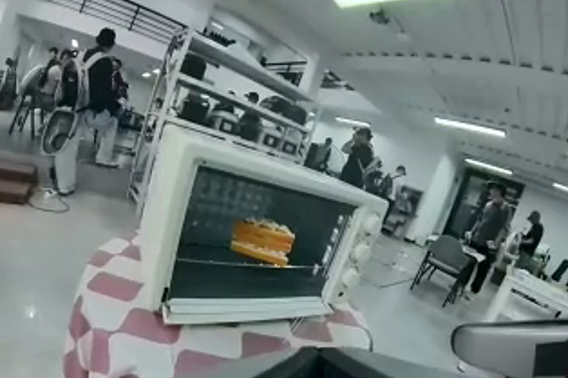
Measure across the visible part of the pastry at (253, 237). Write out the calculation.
True span ≈ 11.6 cm
Edges: (231, 231), (292, 249)
Apparent span = √((292 − 231)² + (249 − 231)²) = 64 px
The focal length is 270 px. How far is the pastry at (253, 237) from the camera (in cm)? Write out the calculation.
Depth = focal length × true span ÷ apparent span = 270 × 11.6 ÷ 64 = 48.9 cm
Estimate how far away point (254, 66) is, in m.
2.804
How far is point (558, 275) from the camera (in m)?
3.683
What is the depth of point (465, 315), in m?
2.730
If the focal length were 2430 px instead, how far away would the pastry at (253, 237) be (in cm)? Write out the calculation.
Depth = focal length × true span ÷ apparent span = 2430 × 11.6 ÷ 64 = 440.4 cm
